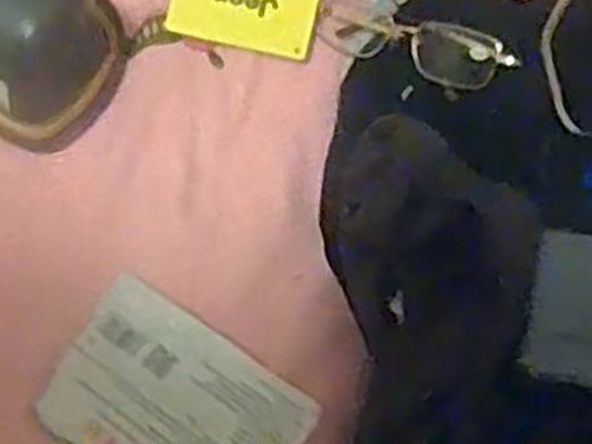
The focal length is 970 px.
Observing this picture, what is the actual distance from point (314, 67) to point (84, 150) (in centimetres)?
15.1

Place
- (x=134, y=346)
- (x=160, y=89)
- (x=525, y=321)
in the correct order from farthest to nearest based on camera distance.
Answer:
(x=160, y=89) > (x=134, y=346) > (x=525, y=321)

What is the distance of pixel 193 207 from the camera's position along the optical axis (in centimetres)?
58.5

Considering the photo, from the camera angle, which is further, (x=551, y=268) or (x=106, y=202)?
(x=106, y=202)

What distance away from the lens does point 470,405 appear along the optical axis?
481 millimetres

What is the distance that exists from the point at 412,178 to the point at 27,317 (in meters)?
0.227

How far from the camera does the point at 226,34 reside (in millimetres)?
604

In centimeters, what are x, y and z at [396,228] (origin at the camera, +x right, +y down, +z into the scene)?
(5.2, 0.4, 51.2)

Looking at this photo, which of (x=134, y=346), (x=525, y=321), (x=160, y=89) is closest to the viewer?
(x=525, y=321)

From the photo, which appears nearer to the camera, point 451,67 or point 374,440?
point 374,440

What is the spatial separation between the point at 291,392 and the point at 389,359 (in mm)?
61

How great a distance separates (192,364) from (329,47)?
21.7cm

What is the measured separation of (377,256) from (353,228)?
0.93 inches

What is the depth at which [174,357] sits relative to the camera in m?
0.534

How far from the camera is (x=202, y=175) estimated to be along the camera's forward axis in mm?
591

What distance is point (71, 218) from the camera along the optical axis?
56.5 cm

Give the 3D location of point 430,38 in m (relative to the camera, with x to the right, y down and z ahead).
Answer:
(0.076, -0.105, 0.571)

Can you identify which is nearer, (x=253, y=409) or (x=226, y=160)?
(x=253, y=409)

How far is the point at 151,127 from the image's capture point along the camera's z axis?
1.942 ft

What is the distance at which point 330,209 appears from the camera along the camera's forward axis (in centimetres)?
54.2

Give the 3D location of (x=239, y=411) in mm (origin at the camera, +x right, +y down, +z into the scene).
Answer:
(-30, 103, 520)

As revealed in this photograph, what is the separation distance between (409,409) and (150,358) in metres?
0.146

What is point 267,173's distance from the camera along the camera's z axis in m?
0.593
